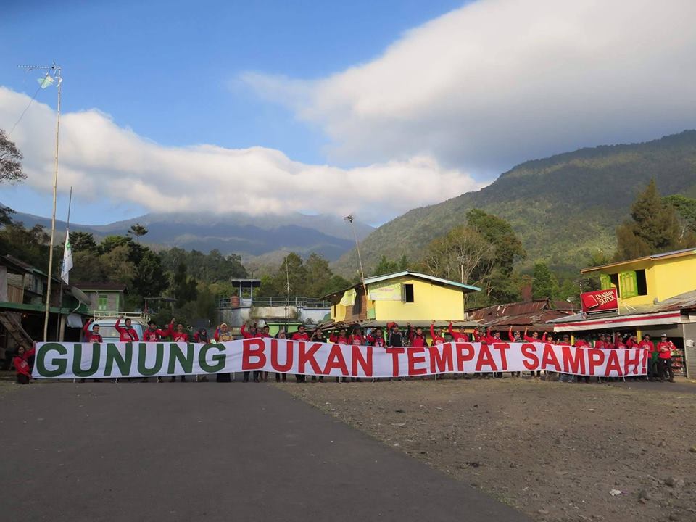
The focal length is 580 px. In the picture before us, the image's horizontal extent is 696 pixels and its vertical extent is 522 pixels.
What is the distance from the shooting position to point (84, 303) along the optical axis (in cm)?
4859

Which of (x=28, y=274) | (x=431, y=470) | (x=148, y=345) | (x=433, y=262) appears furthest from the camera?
(x=433, y=262)

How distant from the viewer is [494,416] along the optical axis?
34.7 ft

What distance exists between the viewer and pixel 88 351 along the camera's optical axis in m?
16.0

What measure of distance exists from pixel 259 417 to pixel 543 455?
15.3 ft

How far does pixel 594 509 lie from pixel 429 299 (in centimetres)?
3659

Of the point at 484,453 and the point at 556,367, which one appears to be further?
the point at 556,367

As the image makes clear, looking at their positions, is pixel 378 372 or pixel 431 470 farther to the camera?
pixel 378 372

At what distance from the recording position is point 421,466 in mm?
6504

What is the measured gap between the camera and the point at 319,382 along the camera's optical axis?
17.9 metres

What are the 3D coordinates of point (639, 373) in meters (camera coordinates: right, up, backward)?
(10.52, -4.05, -21.11)

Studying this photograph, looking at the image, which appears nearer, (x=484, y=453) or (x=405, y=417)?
(x=484, y=453)

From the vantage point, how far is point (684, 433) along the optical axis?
9062 mm

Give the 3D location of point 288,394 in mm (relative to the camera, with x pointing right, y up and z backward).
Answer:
(-1399, -3129, -13664)

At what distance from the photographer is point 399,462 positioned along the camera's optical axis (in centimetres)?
667

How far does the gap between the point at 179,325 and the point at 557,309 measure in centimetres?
3165

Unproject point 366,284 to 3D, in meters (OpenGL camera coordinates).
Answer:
(1.28, -1.64, -40.56)

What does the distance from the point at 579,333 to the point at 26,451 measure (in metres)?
29.3

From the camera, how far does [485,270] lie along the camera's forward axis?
213ft

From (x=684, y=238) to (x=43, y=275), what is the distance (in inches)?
2251

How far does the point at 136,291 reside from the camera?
74.4 m

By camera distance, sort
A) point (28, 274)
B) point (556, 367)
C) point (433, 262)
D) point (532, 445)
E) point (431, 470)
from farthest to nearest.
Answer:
point (433, 262) > point (28, 274) > point (556, 367) > point (532, 445) > point (431, 470)

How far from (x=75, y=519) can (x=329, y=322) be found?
45643 mm
